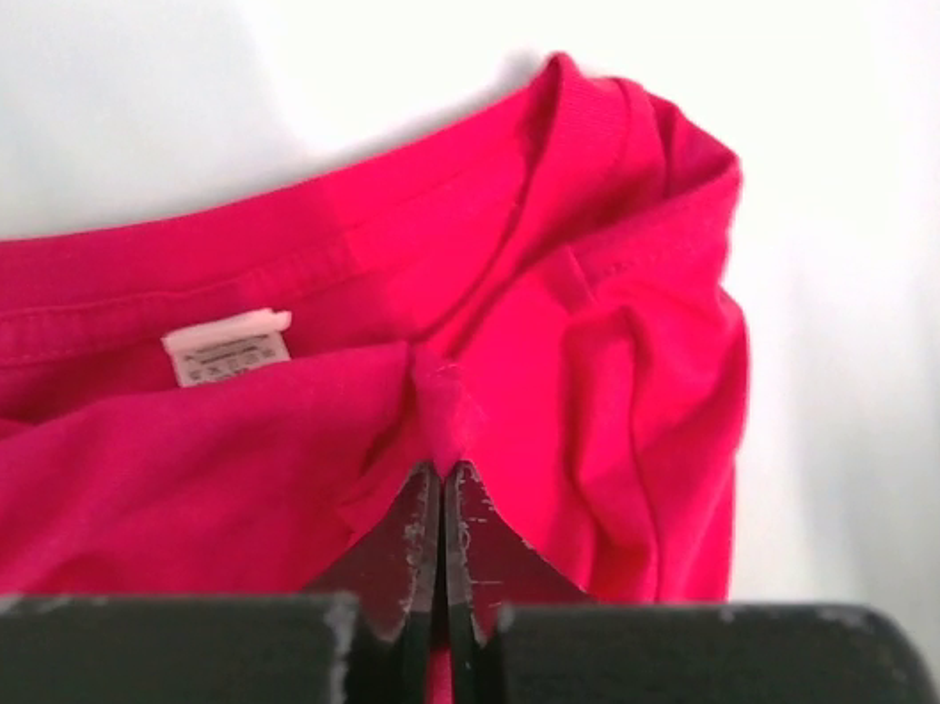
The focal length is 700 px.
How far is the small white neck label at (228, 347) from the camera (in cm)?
15.4
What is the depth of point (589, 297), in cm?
17.3
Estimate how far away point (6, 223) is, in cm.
14.8
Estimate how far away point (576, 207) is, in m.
0.178
